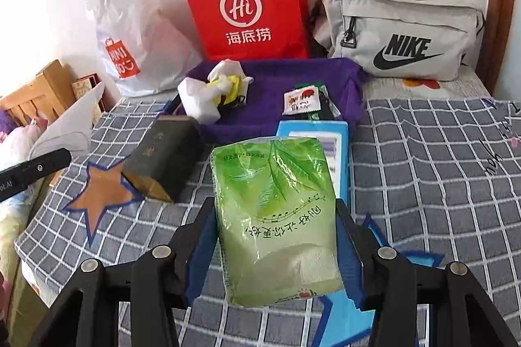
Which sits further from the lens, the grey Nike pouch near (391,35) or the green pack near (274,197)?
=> the grey Nike pouch
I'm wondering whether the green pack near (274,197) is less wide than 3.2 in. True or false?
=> true
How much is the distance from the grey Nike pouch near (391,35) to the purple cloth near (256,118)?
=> 29.2 cm
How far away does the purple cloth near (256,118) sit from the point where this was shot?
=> 42.5 cm
